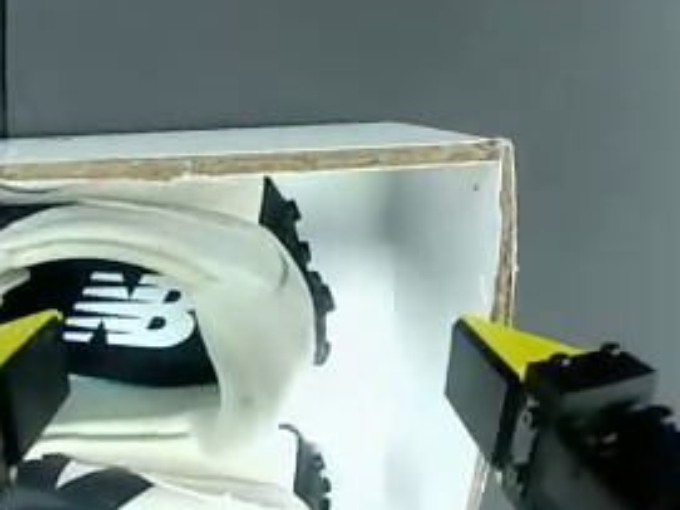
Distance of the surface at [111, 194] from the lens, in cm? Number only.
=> 13.8
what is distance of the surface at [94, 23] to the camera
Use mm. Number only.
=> 195
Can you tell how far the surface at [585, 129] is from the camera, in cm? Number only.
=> 25.3
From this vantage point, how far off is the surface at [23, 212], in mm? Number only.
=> 141
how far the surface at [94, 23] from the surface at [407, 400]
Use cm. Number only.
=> 21.9
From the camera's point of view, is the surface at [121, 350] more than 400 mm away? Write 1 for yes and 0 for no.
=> 0
